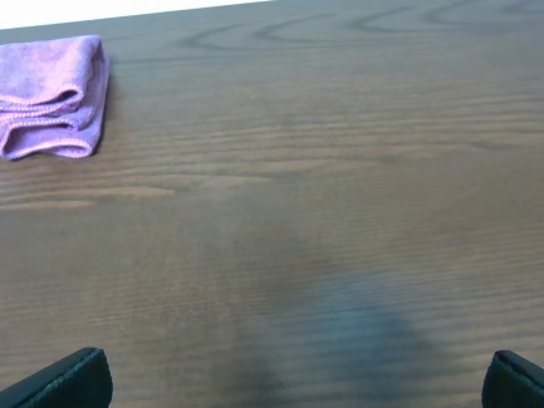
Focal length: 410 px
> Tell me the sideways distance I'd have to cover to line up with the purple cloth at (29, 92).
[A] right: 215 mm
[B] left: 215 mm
B
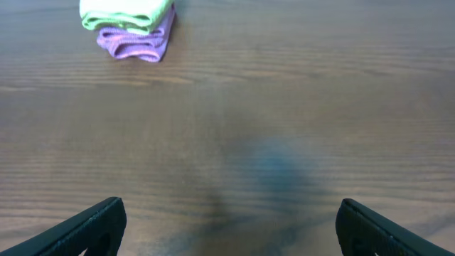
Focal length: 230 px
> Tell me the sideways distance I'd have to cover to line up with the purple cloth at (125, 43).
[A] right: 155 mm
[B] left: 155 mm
B
